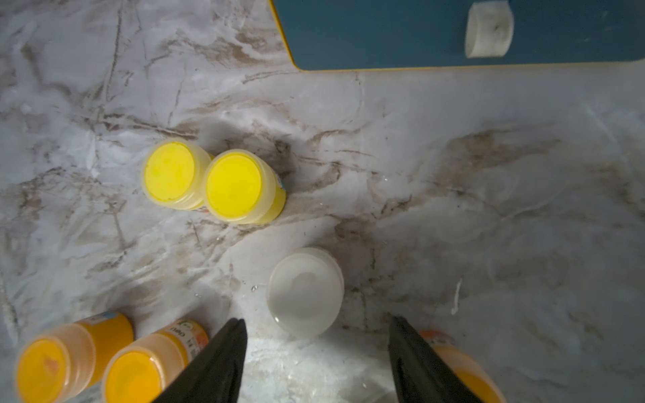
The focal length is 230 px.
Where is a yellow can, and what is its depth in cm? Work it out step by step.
Position in the image: (245, 195)
Opposite edges: (238, 223), (252, 153)
Span in the image = sqrt((252 - 238)^2 + (223 - 153)^2) = 71 px
Actual span: about 3.2 cm
Distance from the camera = focal length * actual span / span in the image = 230 * 3.2 / 71 = 10.4 cm
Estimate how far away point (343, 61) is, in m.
0.132
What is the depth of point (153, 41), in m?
0.168
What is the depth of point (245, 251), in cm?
13.7
